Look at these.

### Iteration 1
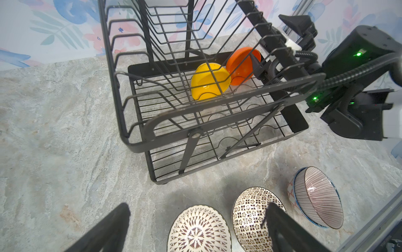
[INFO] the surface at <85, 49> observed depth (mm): 418

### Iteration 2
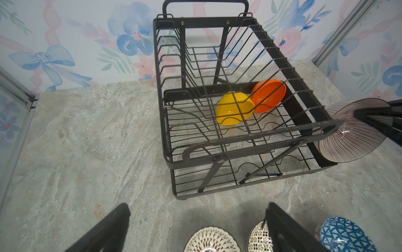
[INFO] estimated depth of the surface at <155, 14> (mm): 393
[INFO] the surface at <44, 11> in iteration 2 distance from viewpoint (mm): 331
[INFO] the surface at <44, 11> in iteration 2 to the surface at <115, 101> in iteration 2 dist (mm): 237
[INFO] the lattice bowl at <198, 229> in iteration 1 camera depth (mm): 292
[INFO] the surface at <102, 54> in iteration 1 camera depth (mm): 444
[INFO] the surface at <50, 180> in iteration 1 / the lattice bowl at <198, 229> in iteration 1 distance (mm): 324
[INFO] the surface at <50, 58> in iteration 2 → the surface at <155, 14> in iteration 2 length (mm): 328
